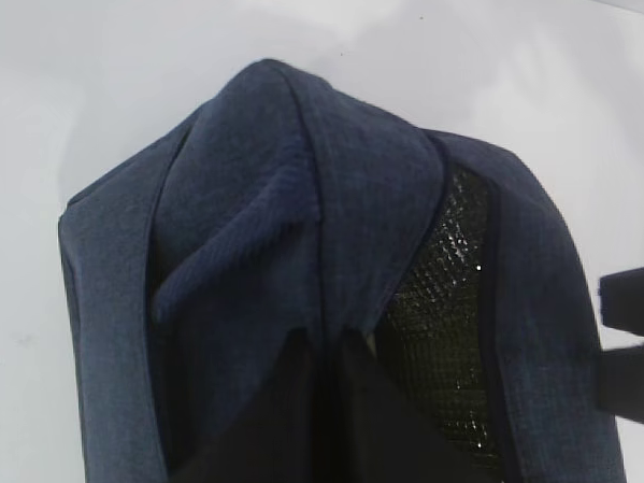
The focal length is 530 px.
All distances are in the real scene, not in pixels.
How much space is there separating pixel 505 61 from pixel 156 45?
262mm

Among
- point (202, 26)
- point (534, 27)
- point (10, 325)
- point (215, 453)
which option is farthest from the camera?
point (534, 27)

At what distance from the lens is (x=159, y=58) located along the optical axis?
322 millimetres

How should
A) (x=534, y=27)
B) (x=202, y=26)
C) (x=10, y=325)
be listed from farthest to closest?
(x=534, y=27), (x=202, y=26), (x=10, y=325)

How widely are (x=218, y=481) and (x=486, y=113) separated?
381mm

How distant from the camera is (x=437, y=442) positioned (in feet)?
0.25

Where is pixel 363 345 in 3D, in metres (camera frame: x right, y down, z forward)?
(0.008, 0.021, 0.107)

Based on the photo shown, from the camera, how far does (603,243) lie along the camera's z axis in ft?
1.36

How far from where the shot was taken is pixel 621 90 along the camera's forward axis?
1.478ft

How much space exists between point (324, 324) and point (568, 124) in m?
0.39

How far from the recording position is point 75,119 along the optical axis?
300mm

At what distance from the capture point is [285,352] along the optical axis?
103 millimetres

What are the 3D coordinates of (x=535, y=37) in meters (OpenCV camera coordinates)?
(0.173, -0.165, 0.429)

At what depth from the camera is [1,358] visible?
0.877 ft

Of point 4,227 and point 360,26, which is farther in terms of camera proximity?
point 360,26

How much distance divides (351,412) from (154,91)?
281 millimetres

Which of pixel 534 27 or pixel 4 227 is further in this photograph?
pixel 534 27

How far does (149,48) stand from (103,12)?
3.3 cm

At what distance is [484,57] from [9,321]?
36.4cm

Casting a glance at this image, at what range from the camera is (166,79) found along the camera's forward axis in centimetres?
32.1

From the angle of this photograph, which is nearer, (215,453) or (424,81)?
(215,453)

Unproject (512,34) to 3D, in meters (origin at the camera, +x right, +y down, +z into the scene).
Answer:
(0.151, -0.164, 0.421)

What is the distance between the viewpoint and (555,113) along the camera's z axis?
1.383 feet
